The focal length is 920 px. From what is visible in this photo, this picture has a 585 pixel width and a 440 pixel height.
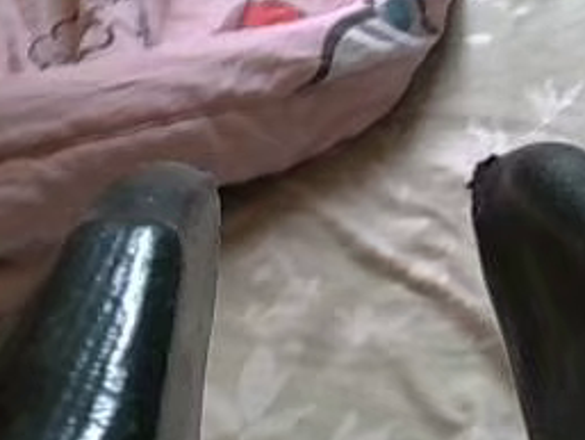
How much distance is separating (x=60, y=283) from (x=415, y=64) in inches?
25.55

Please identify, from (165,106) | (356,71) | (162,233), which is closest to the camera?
(162,233)

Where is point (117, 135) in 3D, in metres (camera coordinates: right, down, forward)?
(-0.107, -0.051, 0.557)

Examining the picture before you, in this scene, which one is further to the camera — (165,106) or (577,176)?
(165,106)

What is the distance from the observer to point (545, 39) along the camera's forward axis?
77.8 centimetres

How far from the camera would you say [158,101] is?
1.870 feet

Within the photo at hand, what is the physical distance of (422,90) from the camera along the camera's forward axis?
722 millimetres

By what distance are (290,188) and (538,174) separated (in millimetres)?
550

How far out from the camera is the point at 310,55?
624 mm

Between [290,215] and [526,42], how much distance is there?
29.8 centimetres

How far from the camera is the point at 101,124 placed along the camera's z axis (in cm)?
55.5

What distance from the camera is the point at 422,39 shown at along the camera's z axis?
699mm

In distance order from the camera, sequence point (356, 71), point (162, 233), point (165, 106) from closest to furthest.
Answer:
point (162, 233) → point (165, 106) → point (356, 71)

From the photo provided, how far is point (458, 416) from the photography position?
49.7 cm

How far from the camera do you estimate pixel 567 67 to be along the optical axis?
0.747 m

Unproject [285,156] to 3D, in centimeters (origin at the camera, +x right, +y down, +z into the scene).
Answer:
(-0.5, -4.3, 62.1)

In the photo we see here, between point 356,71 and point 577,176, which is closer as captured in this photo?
point 577,176

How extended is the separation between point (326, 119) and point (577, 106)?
21.3cm

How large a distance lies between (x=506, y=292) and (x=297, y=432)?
0.413 m

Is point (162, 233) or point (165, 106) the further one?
point (165, 106)

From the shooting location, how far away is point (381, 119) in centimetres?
69.4

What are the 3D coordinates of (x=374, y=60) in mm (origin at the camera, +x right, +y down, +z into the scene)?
(59, -115, 656)

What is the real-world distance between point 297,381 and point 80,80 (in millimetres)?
230
